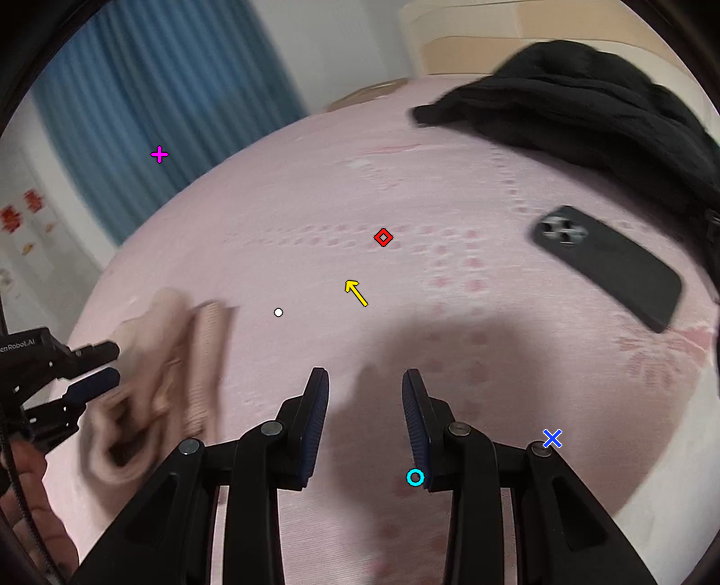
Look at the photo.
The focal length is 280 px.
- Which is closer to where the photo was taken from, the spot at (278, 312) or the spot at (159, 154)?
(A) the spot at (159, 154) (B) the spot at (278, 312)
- (B) the spot at (278, 312)
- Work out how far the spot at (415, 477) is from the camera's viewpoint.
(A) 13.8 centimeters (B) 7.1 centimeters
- (A) 13.8 centimeters
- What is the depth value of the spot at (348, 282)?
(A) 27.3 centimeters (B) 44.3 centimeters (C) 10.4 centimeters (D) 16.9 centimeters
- (A) 27.3 centimeters
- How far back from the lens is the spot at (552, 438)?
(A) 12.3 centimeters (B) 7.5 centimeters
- (A) 12.3 centimeters
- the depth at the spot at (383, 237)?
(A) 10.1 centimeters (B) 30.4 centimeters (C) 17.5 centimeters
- (B) 30.4 centimeters
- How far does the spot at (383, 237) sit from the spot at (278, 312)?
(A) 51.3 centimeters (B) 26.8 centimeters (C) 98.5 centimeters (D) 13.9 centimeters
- (D) 13.9 centimeters
